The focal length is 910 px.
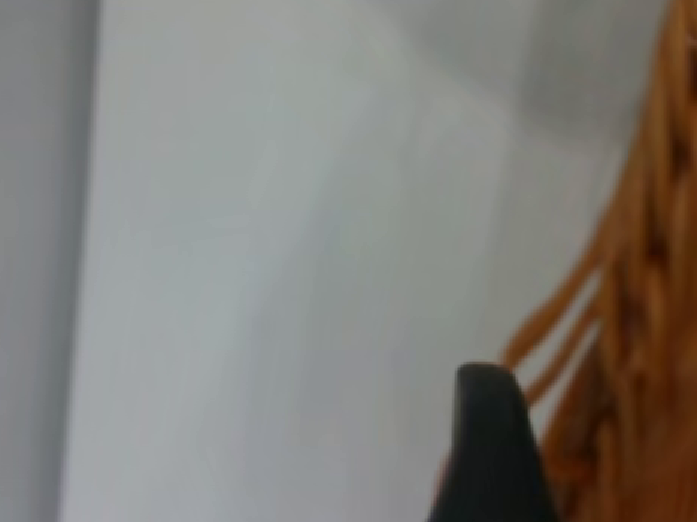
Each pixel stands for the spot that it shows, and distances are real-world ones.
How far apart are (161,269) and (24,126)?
0.073 m

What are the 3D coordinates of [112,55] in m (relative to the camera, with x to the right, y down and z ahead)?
(-0.086, -0.075, 0.335)

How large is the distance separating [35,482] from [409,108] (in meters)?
0.229

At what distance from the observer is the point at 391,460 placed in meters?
0.275

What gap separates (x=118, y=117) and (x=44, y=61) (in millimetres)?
33

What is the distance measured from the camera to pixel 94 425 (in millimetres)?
354

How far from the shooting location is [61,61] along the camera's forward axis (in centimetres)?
33.8

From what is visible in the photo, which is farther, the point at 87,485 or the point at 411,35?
the point at 87,485

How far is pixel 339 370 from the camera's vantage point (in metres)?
0.285

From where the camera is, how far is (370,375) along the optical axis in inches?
10.96

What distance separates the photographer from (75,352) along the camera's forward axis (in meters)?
0.363

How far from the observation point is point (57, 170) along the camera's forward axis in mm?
348

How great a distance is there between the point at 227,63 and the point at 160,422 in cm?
13.1

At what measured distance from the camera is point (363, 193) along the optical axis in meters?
0.275

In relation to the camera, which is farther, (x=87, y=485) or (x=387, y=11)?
(x=87, y=485)

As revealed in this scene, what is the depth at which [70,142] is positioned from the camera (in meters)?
0.349

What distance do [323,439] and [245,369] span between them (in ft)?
0.123

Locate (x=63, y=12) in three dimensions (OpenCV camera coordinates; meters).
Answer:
(-0.103, -0.090, 0.333)

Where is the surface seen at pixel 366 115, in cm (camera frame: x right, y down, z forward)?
(0.5, -4.4, 27.2)

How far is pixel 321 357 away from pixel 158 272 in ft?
0.253
